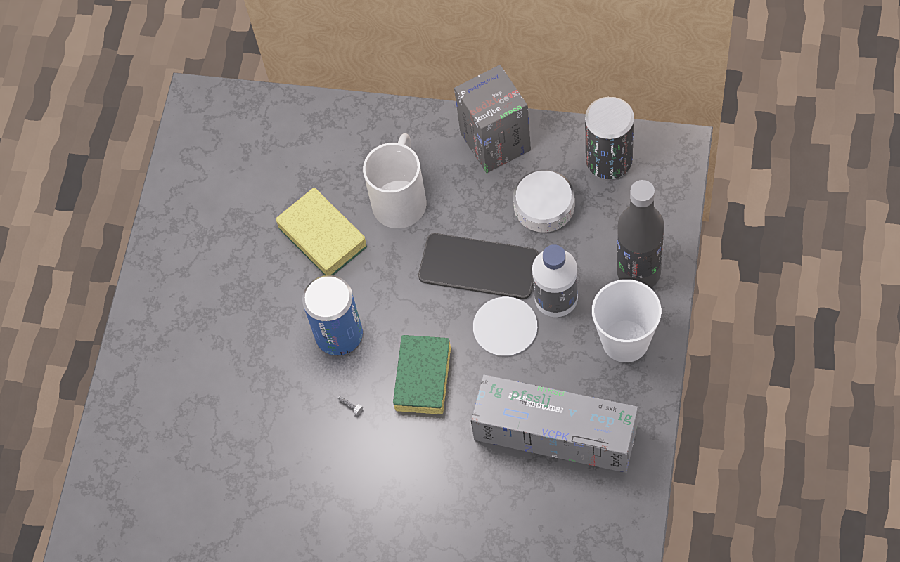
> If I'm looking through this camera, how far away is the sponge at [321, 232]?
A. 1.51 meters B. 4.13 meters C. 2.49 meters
C. 2.49 meters
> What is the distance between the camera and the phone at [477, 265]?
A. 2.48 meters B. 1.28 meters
A. 2.48 meters
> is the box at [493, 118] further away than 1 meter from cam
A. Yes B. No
A. Yes
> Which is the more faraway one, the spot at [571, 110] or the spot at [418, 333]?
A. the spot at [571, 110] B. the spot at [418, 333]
A. the spot at [571, 110]
